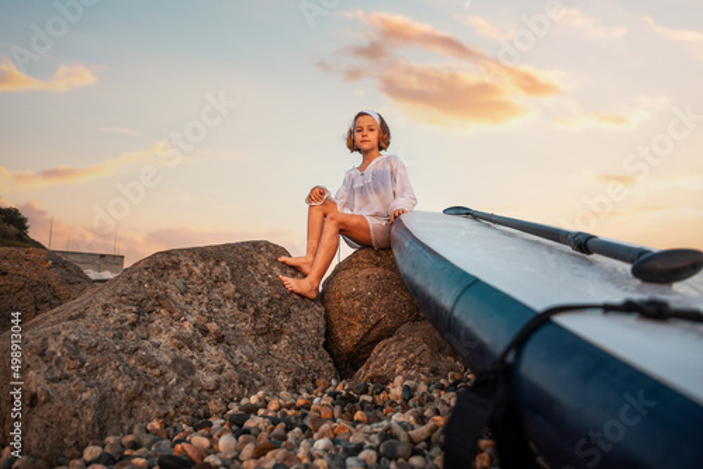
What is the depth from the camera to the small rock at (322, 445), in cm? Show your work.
Edge pixels: (313, 444), (333, 444)
True size across the view ≈ 8.5 cm
Size in pixels = 333 - 313 = 20 px
Focal length ≈ 550 px
Distance from the camera = focal length · true size / size in pixels = 550 · 8.5 / 20 = 233.8 cm
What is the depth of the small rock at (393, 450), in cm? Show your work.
Edge pixels: (379, 449), (411, 449)
True size across the view ≈ 13.0 cm
Size in pixels = 411 - 379 = 32 px
Distance from the camera = focal length · true size / size in pixels = 550 · 13.0 / 32 = 223.4 cm
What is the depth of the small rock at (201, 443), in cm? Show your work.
Edge pixels: (189, 440), (210, 444)
True size across the view ≈ 10.1 cm
Size in pixels = √((210 - 189)² + (444 - 440)²) = 21 px
Distance from the camera = focal length · true size / size in pixels = 550 · 10.1 / 21 = 264.5 cm
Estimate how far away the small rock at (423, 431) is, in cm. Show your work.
Edge pixels: (409, 439), (438, 426)
True size across the view ≈ 13.1 cm
Size in pixels = √((438 - 409)² + (439 - 426)²) = 32 px
Distance from the camera = focal length · true size / size in pixels = 550 · 13.1 / 32 = 225.2 cm
